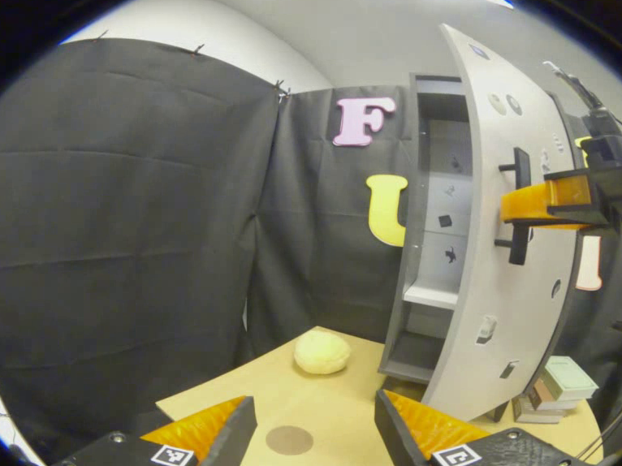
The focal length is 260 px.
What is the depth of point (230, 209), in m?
1.10
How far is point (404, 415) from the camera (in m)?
0.11
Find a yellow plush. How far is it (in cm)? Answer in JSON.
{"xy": [322, 349], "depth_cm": 75.0}
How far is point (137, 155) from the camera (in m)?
0.74
